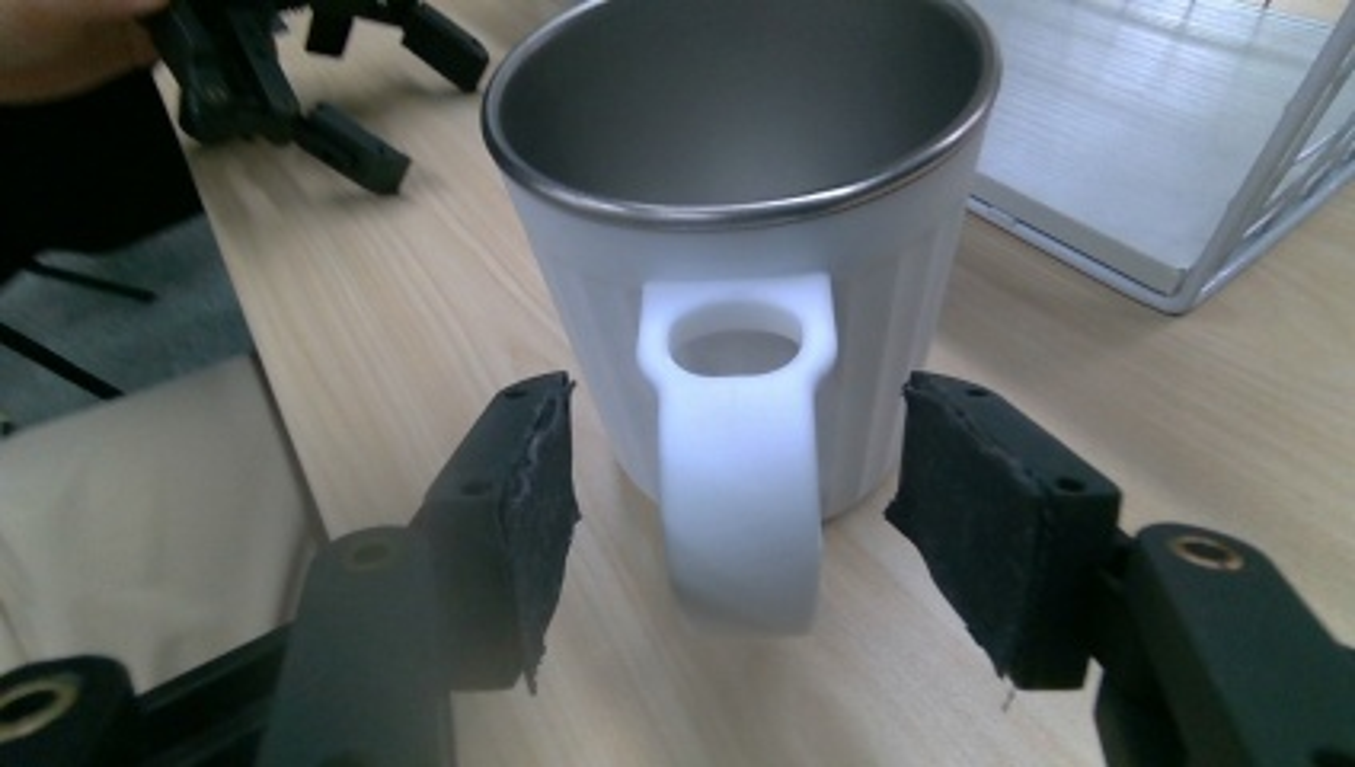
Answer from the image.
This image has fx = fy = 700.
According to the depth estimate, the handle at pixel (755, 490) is 3 in from the camera.
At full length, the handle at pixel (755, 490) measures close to 2 in.
